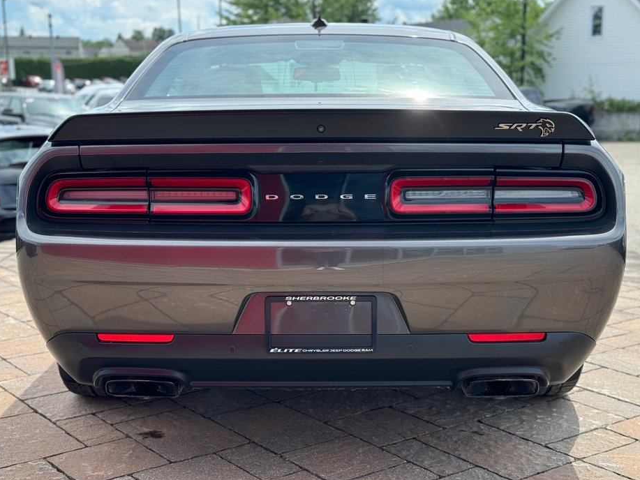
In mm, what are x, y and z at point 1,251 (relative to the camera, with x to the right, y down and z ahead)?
(-3005, 108, 8051)

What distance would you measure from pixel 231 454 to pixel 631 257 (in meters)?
5.33

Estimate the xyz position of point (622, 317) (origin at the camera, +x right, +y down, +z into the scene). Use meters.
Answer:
(1.87, 0.48, 5.28)

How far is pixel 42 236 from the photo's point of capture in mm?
2835

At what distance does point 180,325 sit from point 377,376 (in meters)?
0.67

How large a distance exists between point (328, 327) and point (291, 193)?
449 millimetres

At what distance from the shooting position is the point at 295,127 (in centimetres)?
274

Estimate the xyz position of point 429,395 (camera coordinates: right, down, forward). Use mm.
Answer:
(496, 702, 3872)

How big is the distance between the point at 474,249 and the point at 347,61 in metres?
1.48

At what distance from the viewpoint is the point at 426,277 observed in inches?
106

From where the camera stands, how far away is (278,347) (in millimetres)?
2767

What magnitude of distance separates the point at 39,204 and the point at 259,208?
2.48ft

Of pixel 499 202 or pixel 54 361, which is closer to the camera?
pixel 499 202

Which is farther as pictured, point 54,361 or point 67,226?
point 54,361

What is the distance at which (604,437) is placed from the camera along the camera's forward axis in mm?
3352

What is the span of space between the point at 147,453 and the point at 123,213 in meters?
0.98

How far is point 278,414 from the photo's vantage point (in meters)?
3.63

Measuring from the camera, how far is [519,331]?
2824mm

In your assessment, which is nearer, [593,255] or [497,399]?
[593,255]

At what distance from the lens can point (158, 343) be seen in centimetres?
285

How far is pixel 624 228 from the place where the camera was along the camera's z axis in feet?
9.43
